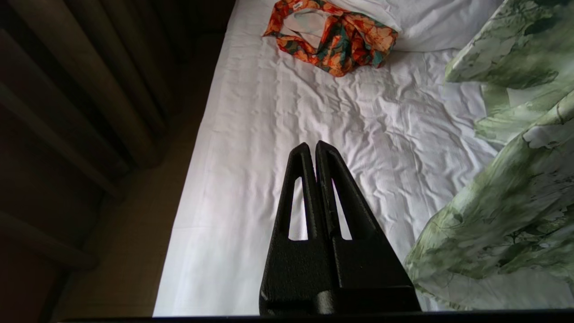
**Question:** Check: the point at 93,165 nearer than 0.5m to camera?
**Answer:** no

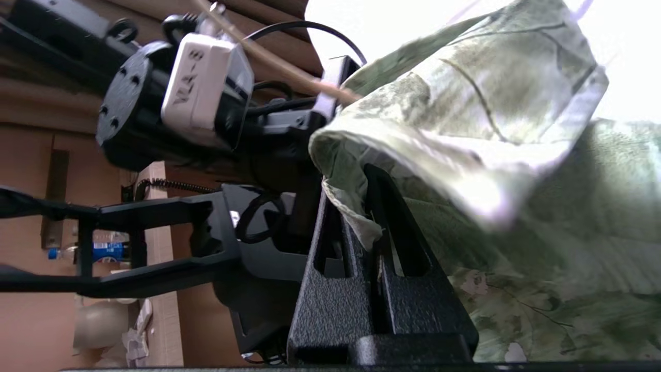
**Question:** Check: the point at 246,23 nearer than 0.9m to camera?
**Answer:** no

